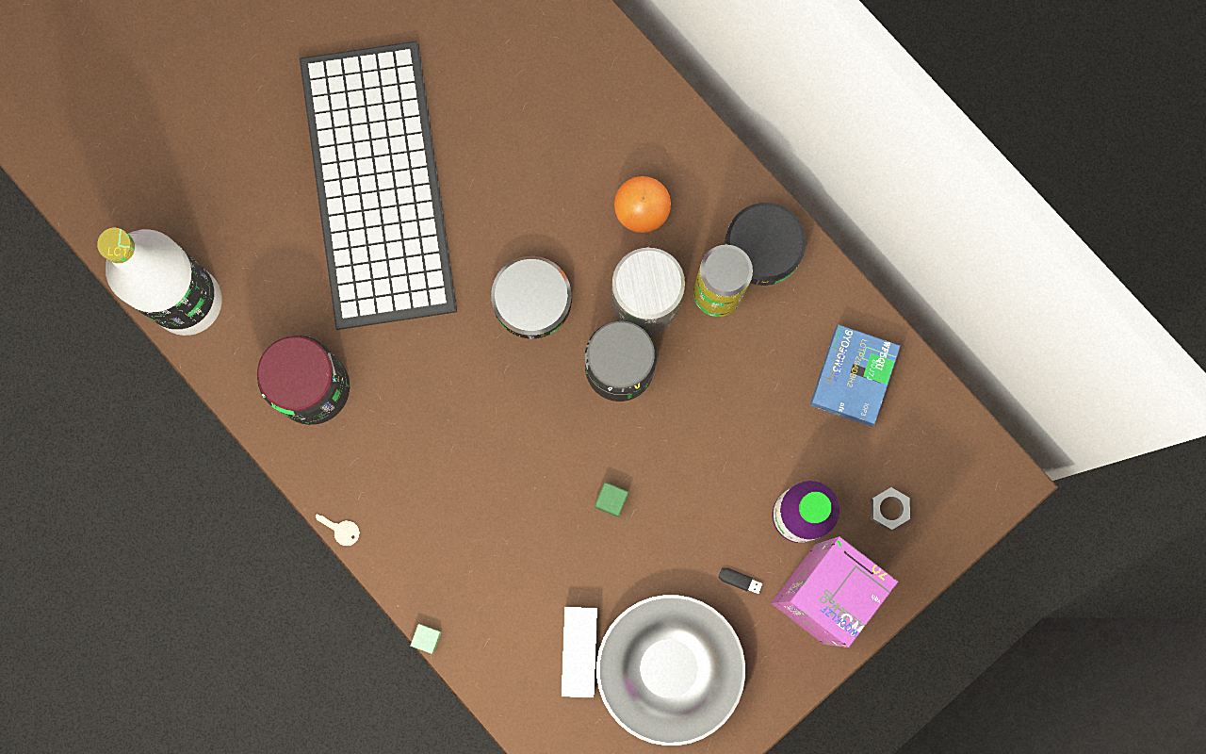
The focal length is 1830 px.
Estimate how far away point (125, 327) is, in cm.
261.3
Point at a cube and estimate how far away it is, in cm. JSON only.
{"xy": [426, 638], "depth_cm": 189.9}
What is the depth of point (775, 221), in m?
1.947
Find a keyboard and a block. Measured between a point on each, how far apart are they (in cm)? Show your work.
Keyboard: pixel (377, 186), depth ≈ 197.1 cm
Block: pixel (578, 652), depth ≈ 188.1 cm
Difference across the image ≈ 53.5 cm
Depth difference = 197.1 - 188.1 = 9.0 cm
Straight-line distance = √(difference across the image² + depth difference²) = √(53.5² + 9.0²) = 54.3 cm
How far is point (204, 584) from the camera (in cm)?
256.6
